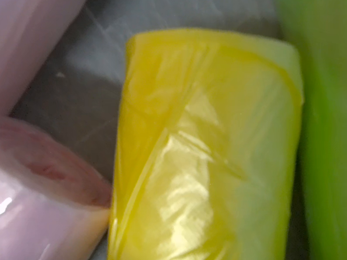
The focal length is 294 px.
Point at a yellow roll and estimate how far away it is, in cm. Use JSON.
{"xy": [196, 198], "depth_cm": 6.6}
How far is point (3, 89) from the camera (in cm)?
8.5
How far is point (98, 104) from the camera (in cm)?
10.9
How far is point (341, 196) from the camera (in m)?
0.075
